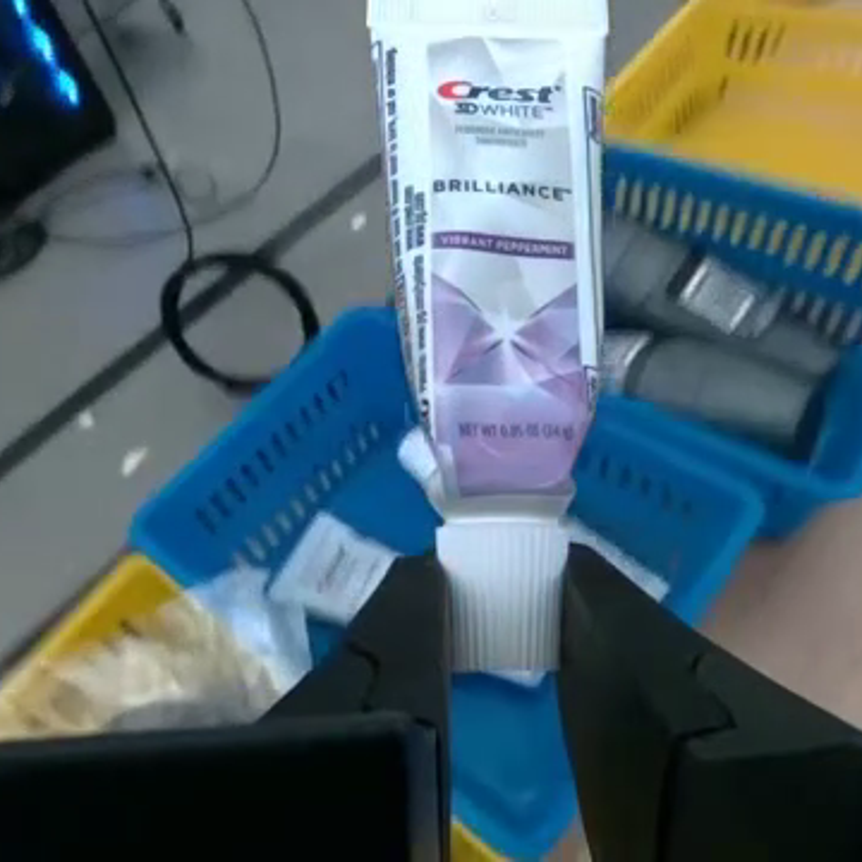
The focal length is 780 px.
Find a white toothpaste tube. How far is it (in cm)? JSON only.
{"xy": [489, 63], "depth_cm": 9.8}
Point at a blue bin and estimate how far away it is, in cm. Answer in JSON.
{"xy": [305, 456], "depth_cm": 27.0}
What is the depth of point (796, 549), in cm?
25.0
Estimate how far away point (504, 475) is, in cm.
9.7
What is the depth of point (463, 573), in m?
0.10
